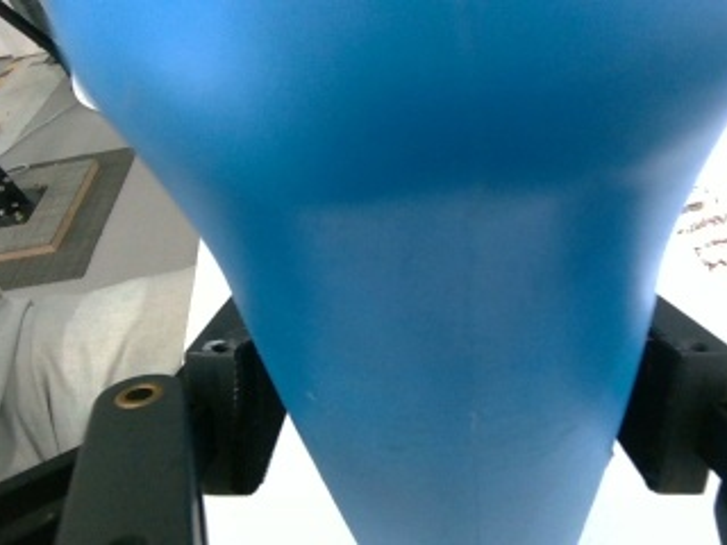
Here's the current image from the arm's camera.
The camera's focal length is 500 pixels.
Operator: Is the distance from the camera to point (42, 316) smaller than the distance from the camera to the big blue bottle at (419, 228)?
(A) No
(B) Yes
Robot: A
Operator: I want to know how far point (48, 260) is from point (432, 266).
(A) 57.1 inches
(B) 39.5 inches
(C) 82.6 inches
Robot: A
Operator: how far is the big blue bottle at (419, 228) from point (575, 487) in real life
(A) 1.0 inches
(B) 2.2 inches
(C) 0.5 inches
(D) 4.7 inches
Robot: B
Operator: Need depth of point (17, 46) from the camera.
(A) 157.1 inches
(B) 88.2 inches
Robot: B
